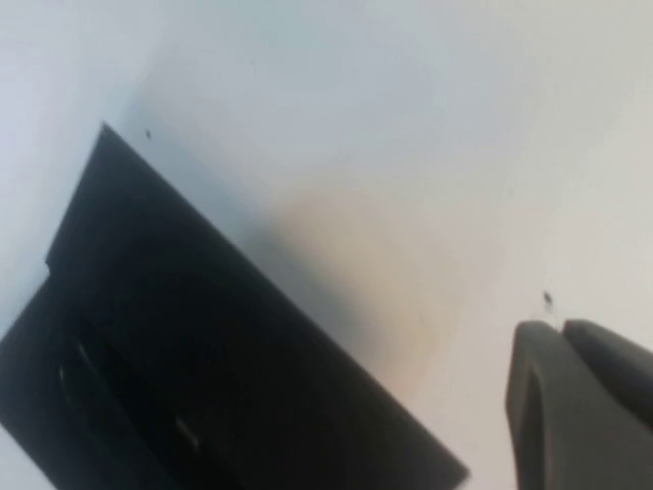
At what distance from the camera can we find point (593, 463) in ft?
0.232

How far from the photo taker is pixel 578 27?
0.266 m

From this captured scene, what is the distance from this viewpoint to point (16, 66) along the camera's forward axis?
0.364 metres

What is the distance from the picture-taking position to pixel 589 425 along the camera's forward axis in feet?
0.262

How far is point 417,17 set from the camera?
28.8 centimetres

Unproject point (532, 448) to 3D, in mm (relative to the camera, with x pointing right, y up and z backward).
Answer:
(35, -32, -104)

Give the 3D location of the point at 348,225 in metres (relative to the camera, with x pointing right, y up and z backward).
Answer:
(0.011, 0.016, -0.290)

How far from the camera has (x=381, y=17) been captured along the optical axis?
29.3cm

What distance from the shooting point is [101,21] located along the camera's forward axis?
34.7 centimetres

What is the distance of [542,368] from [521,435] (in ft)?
0.062

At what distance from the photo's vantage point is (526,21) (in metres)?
0.273

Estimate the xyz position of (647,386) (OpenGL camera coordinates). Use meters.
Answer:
(0.047, -0.019, -0.091)

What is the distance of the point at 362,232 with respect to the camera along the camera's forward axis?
0.287m

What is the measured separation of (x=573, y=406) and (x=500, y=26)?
0.231 meters
